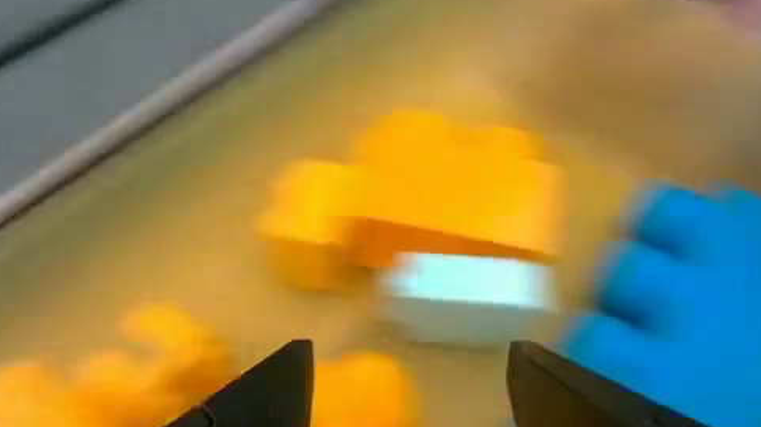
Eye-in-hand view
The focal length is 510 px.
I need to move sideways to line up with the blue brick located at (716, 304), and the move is 9.3 cm right.
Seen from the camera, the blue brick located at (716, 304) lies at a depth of 15.0 cm.
